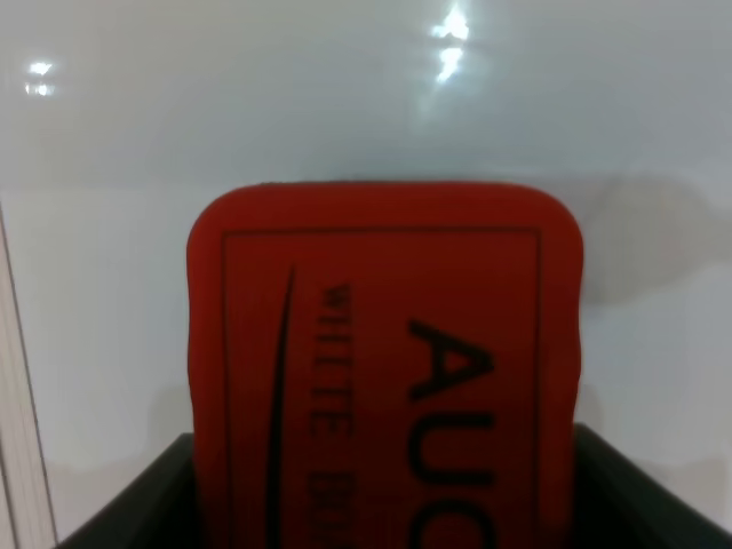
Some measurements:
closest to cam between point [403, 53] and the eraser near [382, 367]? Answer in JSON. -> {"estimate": "eraser near [382, 367]"}
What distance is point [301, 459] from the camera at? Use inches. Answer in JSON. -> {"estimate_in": 3.6}
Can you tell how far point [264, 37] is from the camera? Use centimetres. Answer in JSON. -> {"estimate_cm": 12.5}
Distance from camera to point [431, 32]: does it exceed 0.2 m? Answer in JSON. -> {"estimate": false}
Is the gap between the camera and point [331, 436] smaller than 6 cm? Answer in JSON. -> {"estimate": false}
